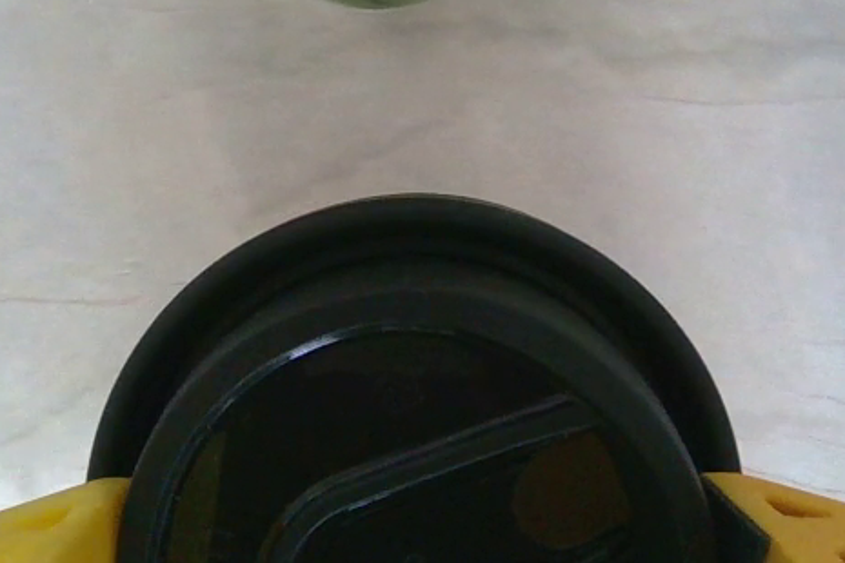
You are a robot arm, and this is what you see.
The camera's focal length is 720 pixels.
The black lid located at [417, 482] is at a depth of 81 mm.
